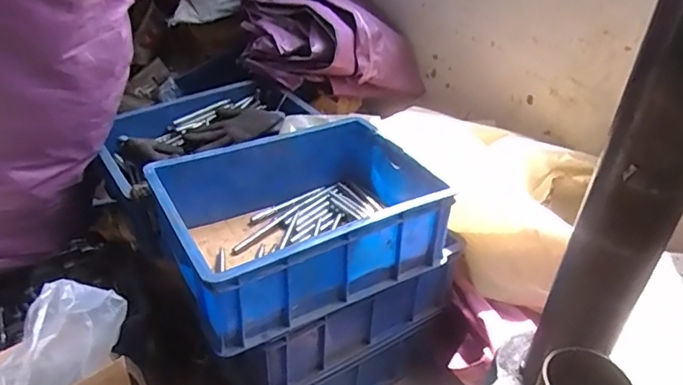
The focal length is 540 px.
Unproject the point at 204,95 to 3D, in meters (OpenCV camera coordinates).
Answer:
(-0.292, -0.207, 1.162)

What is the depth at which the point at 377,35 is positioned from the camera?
1.145 metres

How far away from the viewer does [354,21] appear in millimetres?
1093

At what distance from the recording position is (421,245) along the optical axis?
0.837 meters

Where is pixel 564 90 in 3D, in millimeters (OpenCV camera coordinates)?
(431, -197, 1050)

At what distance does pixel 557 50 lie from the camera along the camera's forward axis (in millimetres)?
1042

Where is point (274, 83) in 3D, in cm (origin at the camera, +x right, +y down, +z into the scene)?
(-14.1, -23.0, 115.2)

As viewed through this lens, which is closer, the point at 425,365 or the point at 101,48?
the point at 101,48

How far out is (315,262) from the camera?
0.723 metres

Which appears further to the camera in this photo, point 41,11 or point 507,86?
point 507,86

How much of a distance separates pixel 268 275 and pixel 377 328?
301mm

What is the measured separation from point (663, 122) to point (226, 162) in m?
0.675

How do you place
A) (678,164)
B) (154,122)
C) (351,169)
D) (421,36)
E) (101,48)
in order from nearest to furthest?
1. (678,164)
2. (101,48)
3. (351,169)
4. (154,122)
5. (421,36)

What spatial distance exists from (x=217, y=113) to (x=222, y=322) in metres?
0.558

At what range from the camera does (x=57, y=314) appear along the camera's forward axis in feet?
1.975

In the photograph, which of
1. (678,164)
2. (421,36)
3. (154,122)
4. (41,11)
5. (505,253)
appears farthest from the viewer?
(421,36)

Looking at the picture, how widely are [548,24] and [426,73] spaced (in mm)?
342

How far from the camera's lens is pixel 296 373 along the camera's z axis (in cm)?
84.3

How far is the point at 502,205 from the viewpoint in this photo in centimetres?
101.7

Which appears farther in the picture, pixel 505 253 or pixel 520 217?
pixel 520 217

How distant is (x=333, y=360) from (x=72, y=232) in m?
0.551

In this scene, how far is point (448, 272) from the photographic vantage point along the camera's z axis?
0.956m

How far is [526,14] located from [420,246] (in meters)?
0.562
